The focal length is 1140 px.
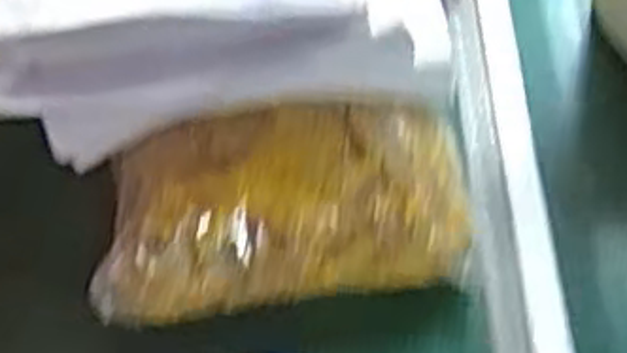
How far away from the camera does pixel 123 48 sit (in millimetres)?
556

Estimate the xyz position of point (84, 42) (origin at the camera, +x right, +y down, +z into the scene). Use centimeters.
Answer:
(-10.9, -6.4, 55.9)

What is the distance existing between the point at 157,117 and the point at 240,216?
62mm

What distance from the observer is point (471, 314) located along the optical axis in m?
0.57

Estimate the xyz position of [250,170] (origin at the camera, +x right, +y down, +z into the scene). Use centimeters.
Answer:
(-3.1, -0.3, 57.0)

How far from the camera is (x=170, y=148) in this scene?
577mm

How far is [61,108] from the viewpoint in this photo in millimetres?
562

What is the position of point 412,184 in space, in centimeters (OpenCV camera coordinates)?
(5.0, 0.4, 57.2)

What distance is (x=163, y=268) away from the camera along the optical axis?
1.871ft

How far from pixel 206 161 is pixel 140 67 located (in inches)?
2.24

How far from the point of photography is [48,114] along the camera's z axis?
564mm

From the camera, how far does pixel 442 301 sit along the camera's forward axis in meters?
0.58

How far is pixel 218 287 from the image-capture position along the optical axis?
0.58m

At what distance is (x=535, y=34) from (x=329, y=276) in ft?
1.16

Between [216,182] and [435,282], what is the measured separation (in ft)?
0.41

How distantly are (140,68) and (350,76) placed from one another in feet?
0.33

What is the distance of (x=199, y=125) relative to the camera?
0.58m

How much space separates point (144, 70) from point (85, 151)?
5.6 cm
